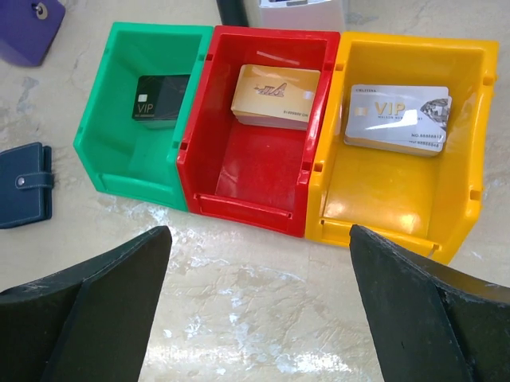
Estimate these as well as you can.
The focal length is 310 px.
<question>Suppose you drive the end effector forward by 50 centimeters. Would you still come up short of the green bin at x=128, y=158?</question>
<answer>no</answer>
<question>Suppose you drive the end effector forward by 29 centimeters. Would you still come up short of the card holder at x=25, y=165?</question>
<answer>no</answer>
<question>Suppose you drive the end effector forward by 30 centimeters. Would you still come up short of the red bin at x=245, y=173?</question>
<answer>no</answer>
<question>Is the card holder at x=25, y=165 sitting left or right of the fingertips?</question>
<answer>left</answer>
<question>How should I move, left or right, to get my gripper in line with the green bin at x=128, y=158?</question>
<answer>left</answer>
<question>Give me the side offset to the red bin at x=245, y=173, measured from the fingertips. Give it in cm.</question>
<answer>1.7 centimeters left</answer>
